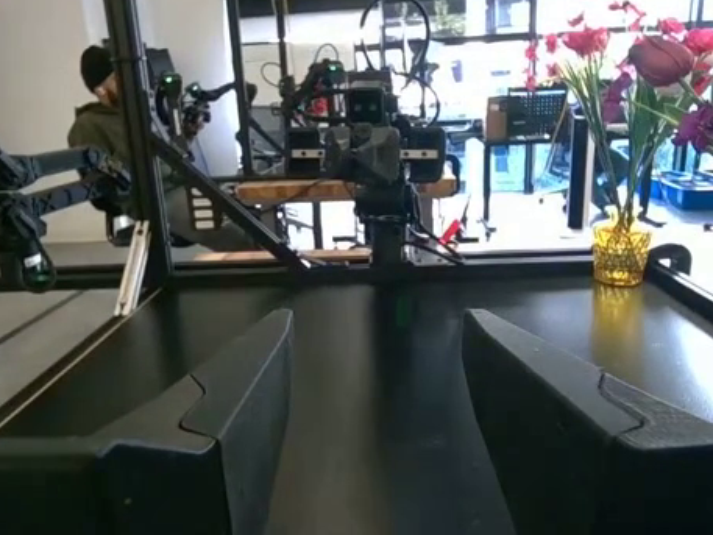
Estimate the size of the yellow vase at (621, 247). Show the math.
Actual span ≈ 8.3 cm
Edge pixels: (621, 222), (621, 284)
Apparent span = 284 - 222 = 62 px
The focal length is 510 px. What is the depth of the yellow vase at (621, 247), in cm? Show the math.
Distance = focal length × actual span / apparent span = 510 × 8.3 / 62 = 68.3 cm
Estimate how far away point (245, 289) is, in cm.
76.6
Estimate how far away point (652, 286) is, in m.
0.674
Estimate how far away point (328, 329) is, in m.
0.599
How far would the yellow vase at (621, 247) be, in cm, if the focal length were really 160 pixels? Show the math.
Distance = focal length × actual span / apparent span = 160 × 8.3 / 62 = 21.4 cm
